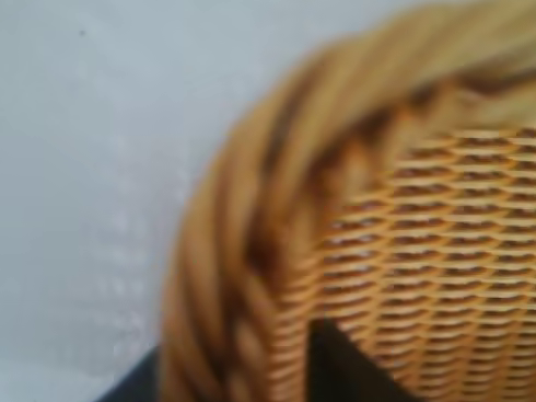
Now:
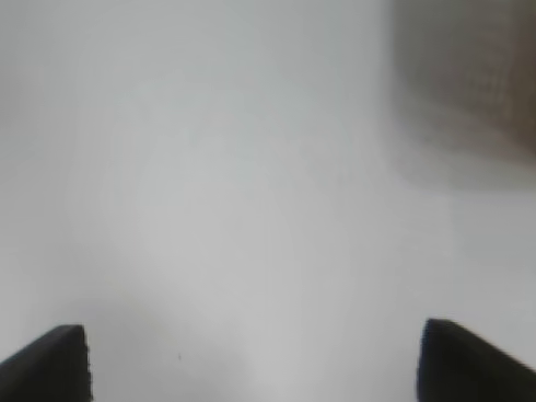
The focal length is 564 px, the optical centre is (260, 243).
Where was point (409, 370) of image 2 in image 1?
out of view
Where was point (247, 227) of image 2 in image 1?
out of view
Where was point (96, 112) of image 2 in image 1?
out of view
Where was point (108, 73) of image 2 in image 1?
out of view
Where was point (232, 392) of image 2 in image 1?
out of view
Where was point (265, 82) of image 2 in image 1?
out of view
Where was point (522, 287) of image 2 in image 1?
out of view
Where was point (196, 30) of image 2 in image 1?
out of view
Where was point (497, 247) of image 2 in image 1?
out of view
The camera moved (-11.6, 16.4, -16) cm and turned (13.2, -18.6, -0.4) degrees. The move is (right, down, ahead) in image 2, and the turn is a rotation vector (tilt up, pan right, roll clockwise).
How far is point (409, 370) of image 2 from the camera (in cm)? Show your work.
In image 1: out of view, so can't triangulate
Depth: about 36.2 cm
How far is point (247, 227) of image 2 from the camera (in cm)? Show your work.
In image 1: out of view, so can't triangulate
Depth: about 34.3 cm
